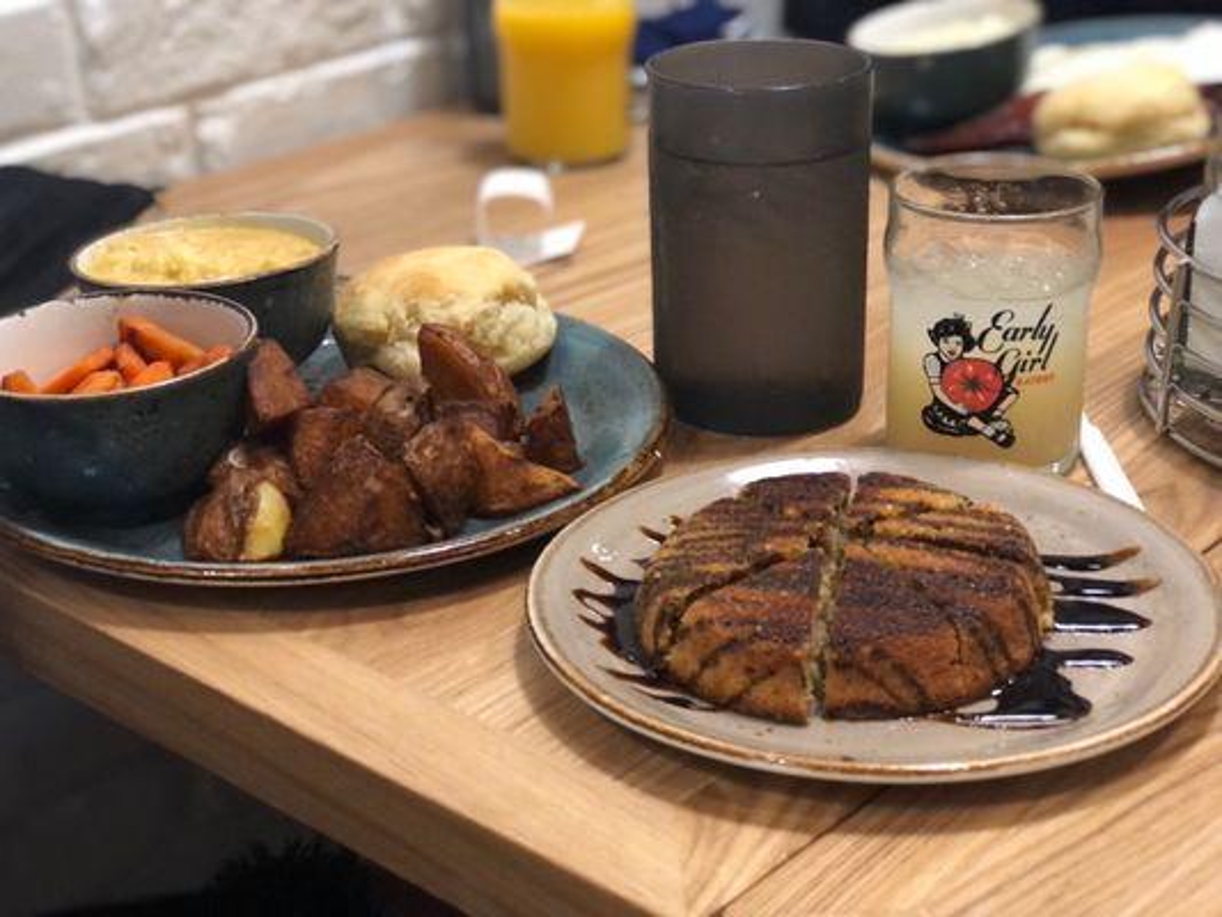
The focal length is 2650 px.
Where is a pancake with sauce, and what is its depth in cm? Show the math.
Position in the image: (842, 599)
Opposite edges: (640, 604), (1048, 594)
Size in pixels = sqrt((1048 - 640)^2 + (604 - 594)^2) = 408 px
True size: about 13.4 cm
Depth = focal length * true size / size in pixels = 2650 * 13.4 / 408 = 87.0 cm
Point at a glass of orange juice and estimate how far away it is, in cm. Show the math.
Position in the image: (991, 308)
Opposite edges: (984, 457), (998, 157)
Size in pixels = sqrt((998 - 984)^2 + (457 - 157)^2) = 300 px
True size: about 11.3 cm
Depth = focal length * true size / size in pixels = 2650 * 11.3 / 300 = 99.8 cm
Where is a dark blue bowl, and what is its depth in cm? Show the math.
Position in the image: (264, 292)
Opposite edges: (83, 246), (333, 294)
Size in pixels = sqrt((333 - 83)^2 + (294 - 246)^2) = 255 px
True size: about 10.3 cm
Depth = focal length * true size / size in pixels = 2650 * 10.3 / 255 = 107.0 cm
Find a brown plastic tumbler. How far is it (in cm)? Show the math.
Position in the image: (762, 230)
Opposite edges: (757, 42), (762, 432)
Size in pixels = sqrt((762 - 757)^2 + (432 - 42)^2) = 390 px
True size: about 15.3 cm
Depth = focal length * true size / size in pixels = 2650 * 15.3 / 390 = 104.0 cm
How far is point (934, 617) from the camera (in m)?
0.859
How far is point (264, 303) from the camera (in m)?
1.058
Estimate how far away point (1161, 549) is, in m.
0.918
